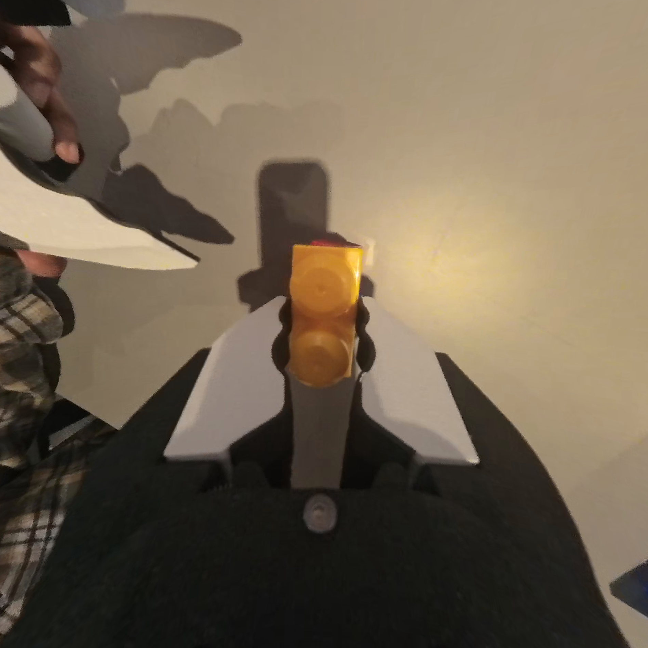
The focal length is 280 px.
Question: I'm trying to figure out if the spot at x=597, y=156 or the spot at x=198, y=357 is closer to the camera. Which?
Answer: The spot at x=198, y=357

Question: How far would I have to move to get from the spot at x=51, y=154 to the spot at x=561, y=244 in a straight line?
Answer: About 31.0 centimetres

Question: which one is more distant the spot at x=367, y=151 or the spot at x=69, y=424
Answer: The spot at x=69, y=424

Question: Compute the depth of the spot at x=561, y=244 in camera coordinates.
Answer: About 17.8 centimetres

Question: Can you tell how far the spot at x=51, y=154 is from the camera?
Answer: About 15.4 centimetres

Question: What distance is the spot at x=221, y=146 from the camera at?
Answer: About 19.1 centimetres

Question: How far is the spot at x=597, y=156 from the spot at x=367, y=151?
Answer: About 13.3 centimetres

